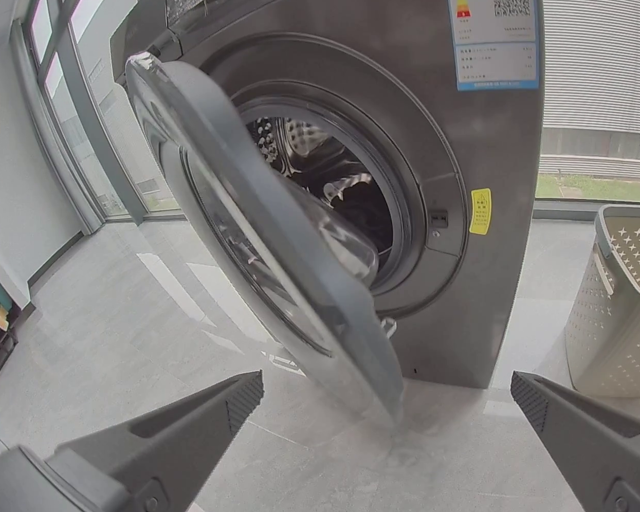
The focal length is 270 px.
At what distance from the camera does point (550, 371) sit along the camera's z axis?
43.8 cm

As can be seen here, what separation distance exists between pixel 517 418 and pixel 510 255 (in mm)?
430

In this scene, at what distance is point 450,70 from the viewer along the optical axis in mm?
164

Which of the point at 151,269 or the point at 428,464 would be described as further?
the point at 151,269

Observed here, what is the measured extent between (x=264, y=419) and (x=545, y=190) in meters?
1.20

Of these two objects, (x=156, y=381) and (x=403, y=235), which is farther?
(x=156, y=381)

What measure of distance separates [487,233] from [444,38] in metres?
0.19

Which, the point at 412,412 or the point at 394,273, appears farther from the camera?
the point at 412,412

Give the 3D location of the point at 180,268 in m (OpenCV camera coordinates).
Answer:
(-0.752, 0.069, 1.404)

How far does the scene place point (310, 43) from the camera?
0.671ft

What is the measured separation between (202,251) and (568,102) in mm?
1766

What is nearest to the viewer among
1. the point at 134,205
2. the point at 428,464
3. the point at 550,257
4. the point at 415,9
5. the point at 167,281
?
the point at 415,9

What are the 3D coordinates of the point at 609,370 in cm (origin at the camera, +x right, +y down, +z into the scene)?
(50.6, 22.7, 28.1)

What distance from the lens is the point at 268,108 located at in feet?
0.91

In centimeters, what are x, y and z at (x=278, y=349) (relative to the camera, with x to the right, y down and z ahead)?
(-13.0, 27.7, 79.1)

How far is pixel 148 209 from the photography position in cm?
233.0

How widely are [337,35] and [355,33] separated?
0.056 feet

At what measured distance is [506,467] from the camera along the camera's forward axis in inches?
13.89

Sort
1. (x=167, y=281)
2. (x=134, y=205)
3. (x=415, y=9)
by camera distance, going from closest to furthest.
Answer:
(x=415, y=9)
(x=167, y=281)
(x=134, y=205)

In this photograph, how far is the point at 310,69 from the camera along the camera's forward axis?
0.23 meters

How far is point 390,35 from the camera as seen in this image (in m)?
0.17

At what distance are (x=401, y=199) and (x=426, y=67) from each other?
0.14m

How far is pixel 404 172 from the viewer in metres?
0.26
